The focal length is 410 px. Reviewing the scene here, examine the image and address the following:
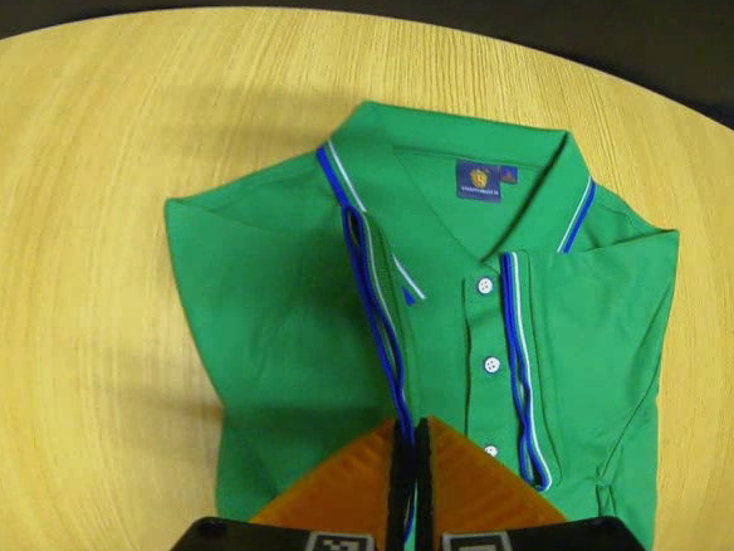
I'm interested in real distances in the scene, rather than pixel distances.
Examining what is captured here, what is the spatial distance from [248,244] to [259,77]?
0.123m

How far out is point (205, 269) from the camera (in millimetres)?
181

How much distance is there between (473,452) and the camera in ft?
0.380

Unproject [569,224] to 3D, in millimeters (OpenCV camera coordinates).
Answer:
(118, -34, 211)

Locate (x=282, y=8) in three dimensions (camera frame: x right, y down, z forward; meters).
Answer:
(-0.072, -0.221, 0.231)

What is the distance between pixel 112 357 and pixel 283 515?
13.0 cm

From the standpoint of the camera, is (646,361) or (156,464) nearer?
(156,464)

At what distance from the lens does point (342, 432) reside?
17.1 centimetres

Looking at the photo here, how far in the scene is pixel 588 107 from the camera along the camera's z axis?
0.251m

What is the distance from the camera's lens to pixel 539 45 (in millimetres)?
254

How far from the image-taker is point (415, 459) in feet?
0.395

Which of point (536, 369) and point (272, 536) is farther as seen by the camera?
point (536, 369)

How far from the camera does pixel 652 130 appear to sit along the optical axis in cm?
25.9

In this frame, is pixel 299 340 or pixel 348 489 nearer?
pixel 348 489

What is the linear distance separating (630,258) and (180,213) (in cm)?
25.8

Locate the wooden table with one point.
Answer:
(34, 307)

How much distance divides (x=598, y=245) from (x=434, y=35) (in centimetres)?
20.6

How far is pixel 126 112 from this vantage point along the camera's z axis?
19.6 centimetres

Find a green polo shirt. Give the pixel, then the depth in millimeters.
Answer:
(273,307), 182 millimeters
